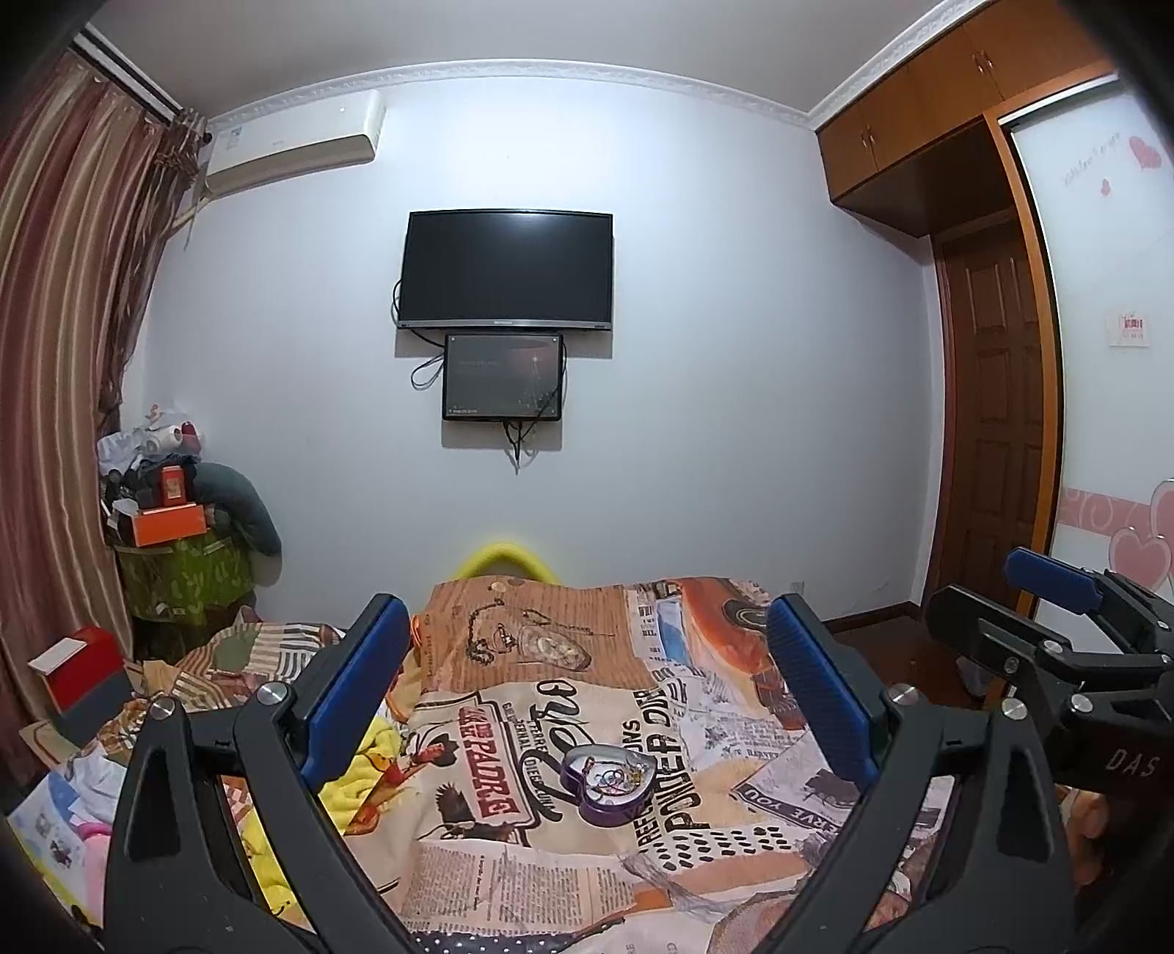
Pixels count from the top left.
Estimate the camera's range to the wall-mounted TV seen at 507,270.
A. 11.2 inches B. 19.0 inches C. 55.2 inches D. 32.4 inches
C.
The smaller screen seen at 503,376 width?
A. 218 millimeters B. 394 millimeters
B.
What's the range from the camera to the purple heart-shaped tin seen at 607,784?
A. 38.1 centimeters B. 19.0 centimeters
A.
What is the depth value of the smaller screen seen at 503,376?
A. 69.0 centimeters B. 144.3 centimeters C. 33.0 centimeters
B.
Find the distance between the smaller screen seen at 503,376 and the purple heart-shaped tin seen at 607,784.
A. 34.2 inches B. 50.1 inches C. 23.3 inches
B.
